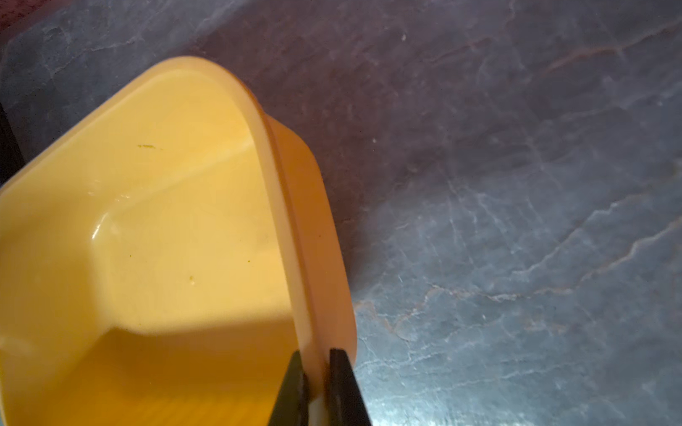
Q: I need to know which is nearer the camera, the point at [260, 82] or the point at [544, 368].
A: the point at [544, 368]
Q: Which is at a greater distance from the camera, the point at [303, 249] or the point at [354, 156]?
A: the point at [354, 156]
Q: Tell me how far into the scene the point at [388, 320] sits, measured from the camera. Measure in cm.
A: approximately 18 cm
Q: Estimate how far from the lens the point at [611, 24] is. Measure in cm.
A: approximately 16 cm
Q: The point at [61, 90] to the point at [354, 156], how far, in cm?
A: approximately 29 cm
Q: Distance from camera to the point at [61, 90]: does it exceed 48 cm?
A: no
